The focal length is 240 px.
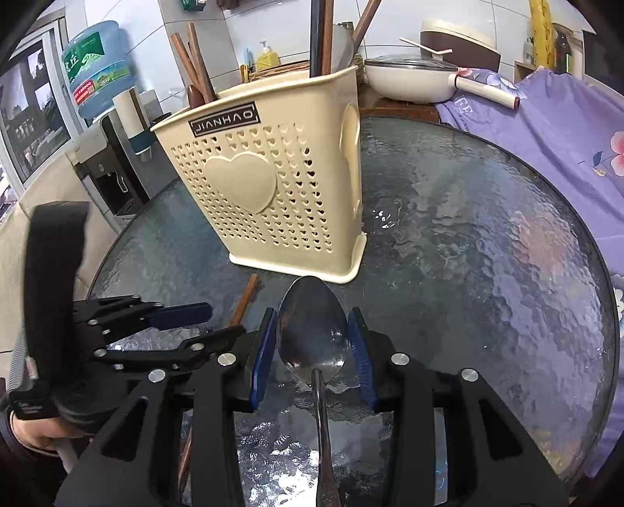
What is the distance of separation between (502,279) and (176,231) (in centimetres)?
40.1

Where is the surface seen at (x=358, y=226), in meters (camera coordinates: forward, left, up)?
(0.198, -0.039, 0.021)

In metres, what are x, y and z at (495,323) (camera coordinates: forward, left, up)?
(0.143, -0.145, -0.057)

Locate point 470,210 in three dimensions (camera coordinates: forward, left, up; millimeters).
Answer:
(230, -184, 47)

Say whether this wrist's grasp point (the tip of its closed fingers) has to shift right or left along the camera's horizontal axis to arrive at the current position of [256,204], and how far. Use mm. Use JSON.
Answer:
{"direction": "left", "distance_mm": 39}

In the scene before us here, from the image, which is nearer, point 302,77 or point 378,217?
point 302,77

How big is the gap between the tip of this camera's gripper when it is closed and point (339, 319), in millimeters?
17

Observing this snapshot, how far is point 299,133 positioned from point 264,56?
3.386 feet

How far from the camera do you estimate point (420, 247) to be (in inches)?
8.30

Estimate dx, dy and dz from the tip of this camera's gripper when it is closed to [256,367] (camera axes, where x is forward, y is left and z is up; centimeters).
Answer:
(-5.3, 2.1, -0.5)

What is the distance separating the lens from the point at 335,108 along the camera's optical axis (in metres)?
0.098

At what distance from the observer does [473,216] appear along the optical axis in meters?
0.223

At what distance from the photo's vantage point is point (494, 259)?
181 millimetres

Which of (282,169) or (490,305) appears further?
(490,305)

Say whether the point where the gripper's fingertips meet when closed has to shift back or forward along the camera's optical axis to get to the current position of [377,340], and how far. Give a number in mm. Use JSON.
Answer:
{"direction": "back", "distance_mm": 38}

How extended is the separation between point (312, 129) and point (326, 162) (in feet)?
0.065

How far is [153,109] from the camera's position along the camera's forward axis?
656mm

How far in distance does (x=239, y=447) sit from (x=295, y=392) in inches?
2.41

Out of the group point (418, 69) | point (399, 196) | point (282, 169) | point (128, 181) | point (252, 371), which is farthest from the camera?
point (128, 181)

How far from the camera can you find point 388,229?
9.23 inches

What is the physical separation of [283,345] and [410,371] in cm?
6.6

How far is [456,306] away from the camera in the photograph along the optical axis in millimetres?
163

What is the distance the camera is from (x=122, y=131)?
1.779 feet

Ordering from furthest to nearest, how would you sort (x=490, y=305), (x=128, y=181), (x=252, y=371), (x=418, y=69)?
(x=128, y=181) → (x=418, y=69) → (x=490, y=305) → (x=252, y=371)

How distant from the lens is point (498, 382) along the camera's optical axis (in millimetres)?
112

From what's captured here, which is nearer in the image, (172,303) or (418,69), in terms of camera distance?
(172,303)

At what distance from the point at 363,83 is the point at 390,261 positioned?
2.479ft
